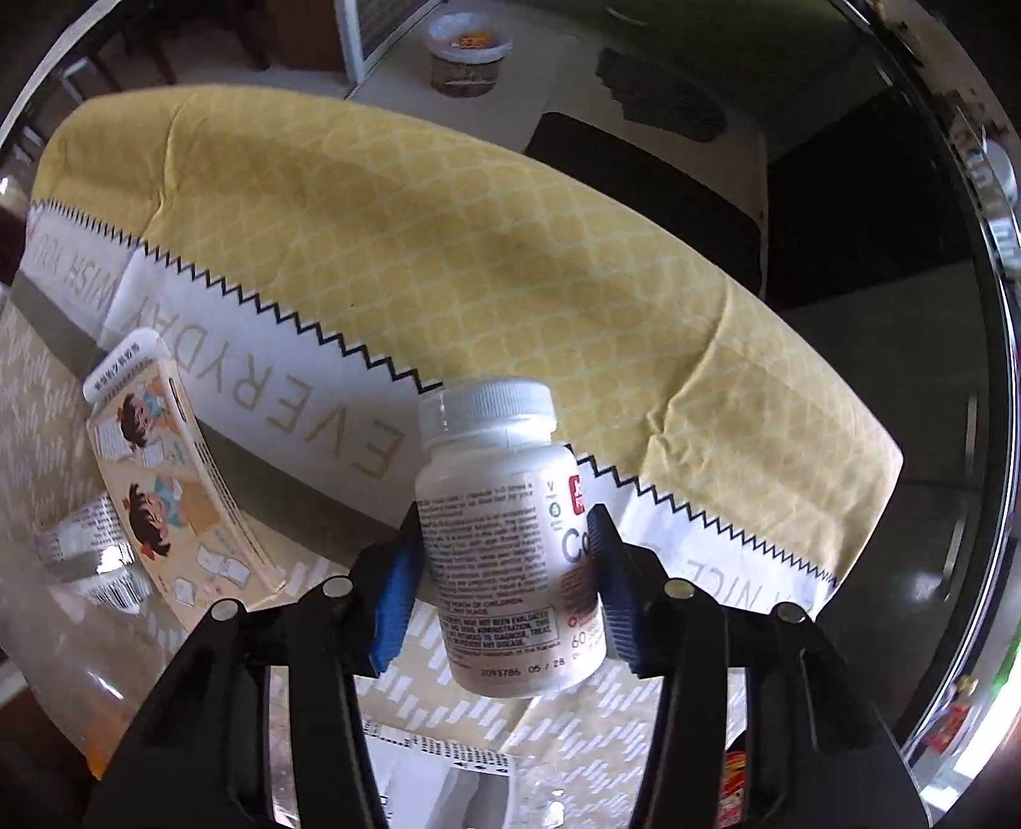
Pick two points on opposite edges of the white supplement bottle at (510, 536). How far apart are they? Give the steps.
Actual span ≈ 4.1 cm
Endpoints: (426, 551), (586, 524)
Apparent span = sqrt((586 - 426)^2 + (551 - 524)^2) = 162 px
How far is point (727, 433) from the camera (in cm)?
11.1
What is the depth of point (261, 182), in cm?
8.3
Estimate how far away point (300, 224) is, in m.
0.089
